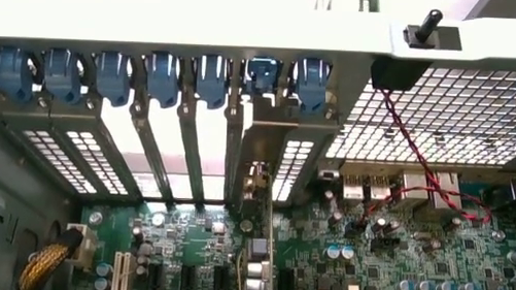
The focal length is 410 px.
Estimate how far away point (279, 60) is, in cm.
16.2
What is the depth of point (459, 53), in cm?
13.7
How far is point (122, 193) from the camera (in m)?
0.262
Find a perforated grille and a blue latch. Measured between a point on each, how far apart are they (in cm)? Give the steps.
Perforated grille: at (472, 118), depth ≈ 19.9 cm
Blue latch: at (12, 74), depth ≈ 16.0 cm
Difference in the image plane ≈ 20.7 cm
Depth difference = 19.9 − 16.0 = 3.9 cm
Distance = √(difference in the image plane² + depth difference²) = √(20.7² + 3.9²) = 21.1 cm
